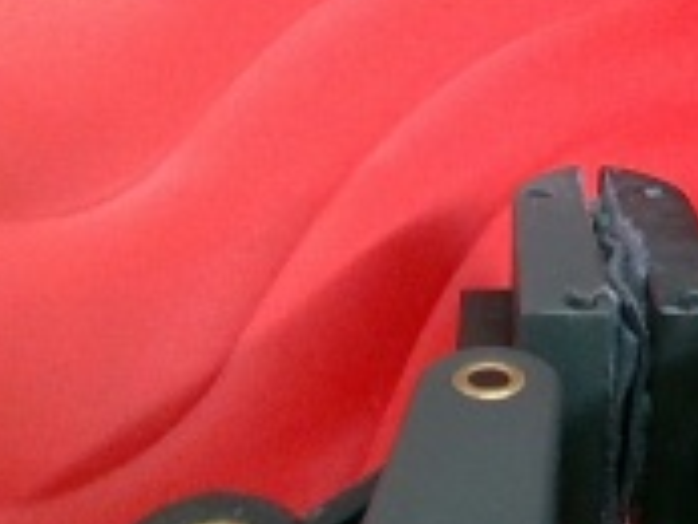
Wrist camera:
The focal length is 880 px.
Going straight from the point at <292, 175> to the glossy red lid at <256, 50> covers 18 mm.
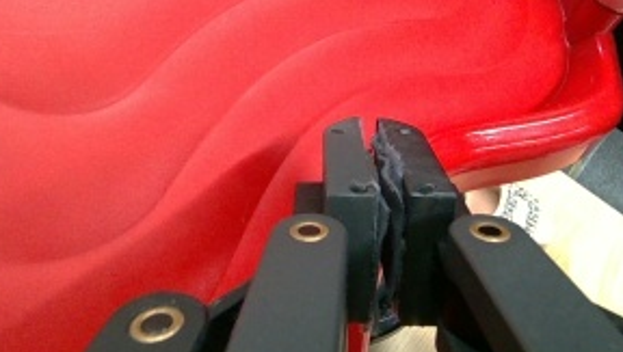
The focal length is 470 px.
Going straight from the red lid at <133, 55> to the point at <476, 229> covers 89 mm.
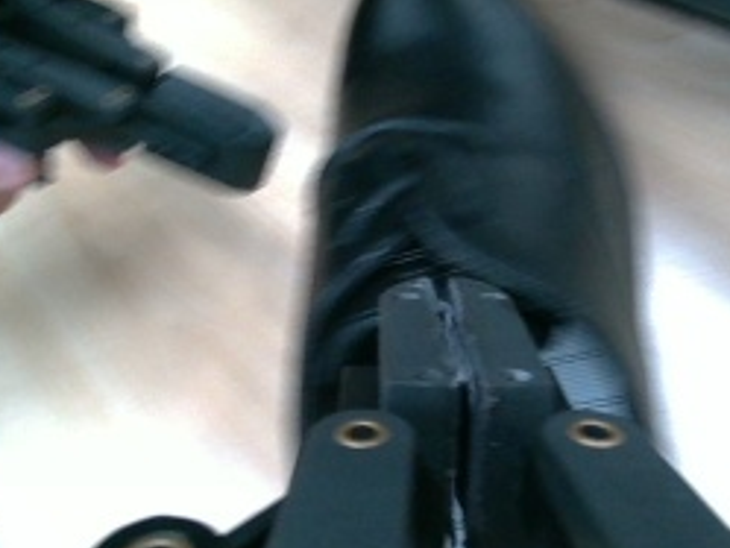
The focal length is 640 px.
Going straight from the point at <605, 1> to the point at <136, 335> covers 251 mm.
